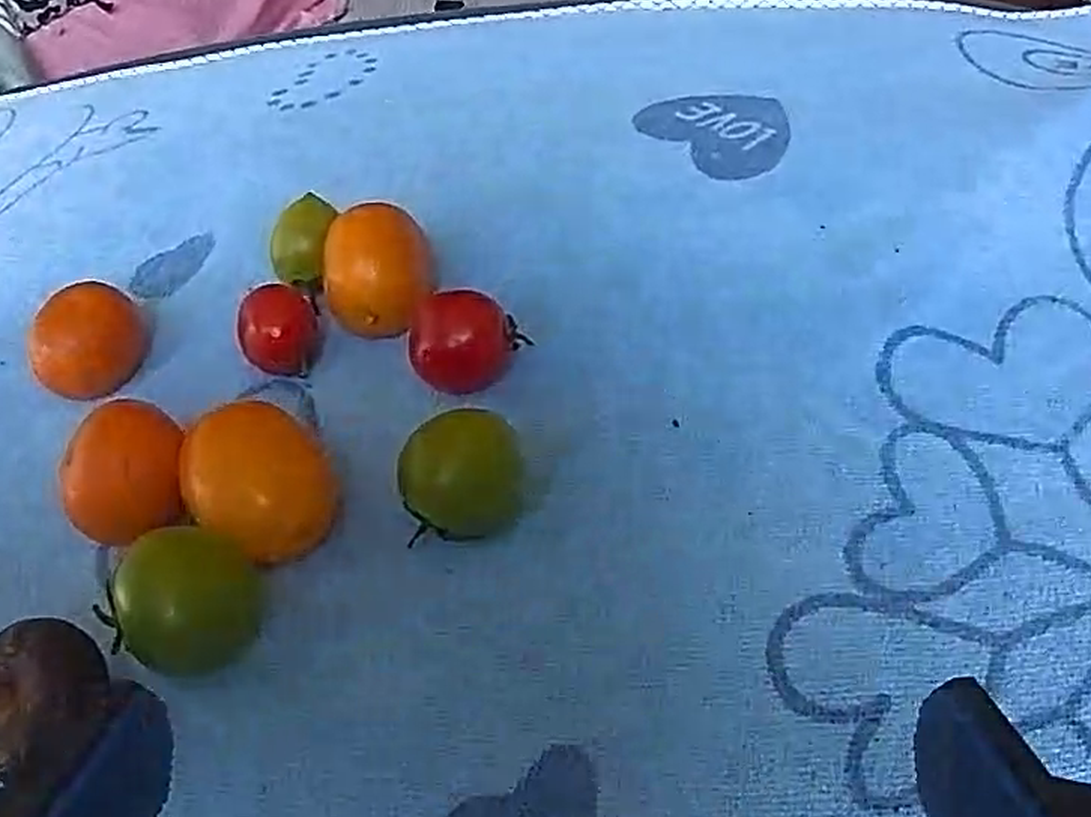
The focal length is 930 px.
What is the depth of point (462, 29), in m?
0.469
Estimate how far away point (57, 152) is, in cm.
41.6
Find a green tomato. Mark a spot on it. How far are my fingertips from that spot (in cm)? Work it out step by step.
Where the fingertips would meet: pixel (540, 687), depth ≈ 12.9 cm
Green tomato: pixel (465, 473), depth ≈ 21.3 cm
Forward = object depth − fingertip depth = 21.3 − 12.9 = 8.4 cm
Right of the fingertips ≈ -1.7 cm
Down from the fingertips ≈ -2.7 cm
Distance = √(forward² + right² + down²) = √(8.4² + (-1.7)² + (-2.7)²) = 9.0 cm
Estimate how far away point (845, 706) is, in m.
0.178
